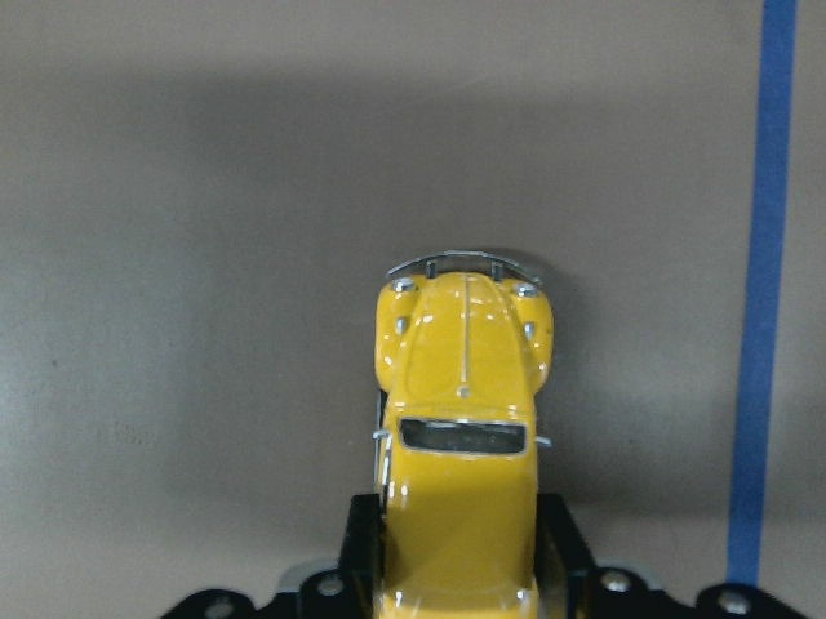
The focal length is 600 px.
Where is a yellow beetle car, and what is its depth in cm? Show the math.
Location: (462, 316)
Edges: (374, 434), (537, 436)
Size in the image = √((537 - 374)² + (436 - 434)²) = 163 px
True size ≈ 4.0 cm
Distance = focal length · true size / size in the image = 600 · 4.0 / 163 = 14.7 cm
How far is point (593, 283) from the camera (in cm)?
18.1
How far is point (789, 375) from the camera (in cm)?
18.1
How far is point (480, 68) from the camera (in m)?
0.179
